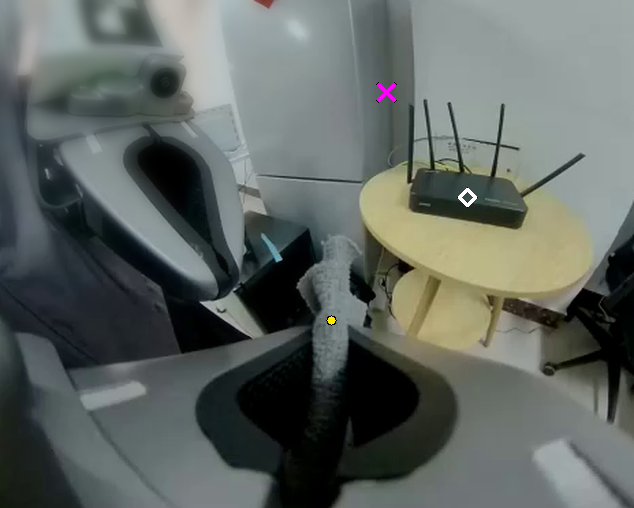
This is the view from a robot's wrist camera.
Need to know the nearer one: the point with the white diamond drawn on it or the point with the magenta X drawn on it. The point with the white diamond drawn on it
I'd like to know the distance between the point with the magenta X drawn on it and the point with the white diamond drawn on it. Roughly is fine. Around 0.64 meters
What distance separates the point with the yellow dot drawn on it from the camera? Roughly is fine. Around 0.10 meters
